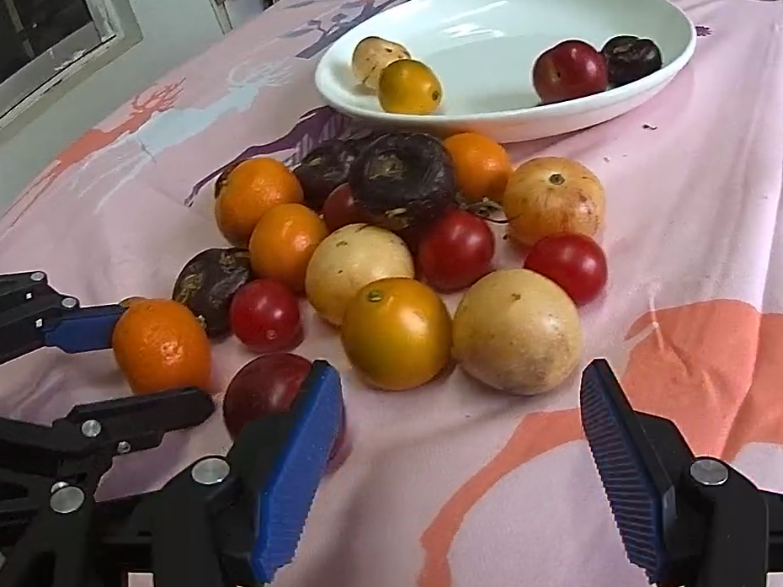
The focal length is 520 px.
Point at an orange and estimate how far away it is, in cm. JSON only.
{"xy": [162, 346], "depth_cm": 16.4}
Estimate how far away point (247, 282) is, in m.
0.212
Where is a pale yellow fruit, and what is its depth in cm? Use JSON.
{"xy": [517, 332], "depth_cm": 14.8}
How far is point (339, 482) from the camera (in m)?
0.146
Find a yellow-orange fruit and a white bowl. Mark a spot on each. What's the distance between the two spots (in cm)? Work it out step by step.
Yellow-orange fruit: pixel (397, 333), depth ≈ 15.8 cm
White bowl: pixel (671, 24), depth ≈ 31.5 cm
Difference across the image ≈ 24.0 cm
Depth difference = 31.5 - 15.8 = 15.7 cm
Total distance = √(difference across the image² + depth difference²) = √(24.0² + 15.7²) = 28.7 cm
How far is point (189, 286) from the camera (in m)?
0.208
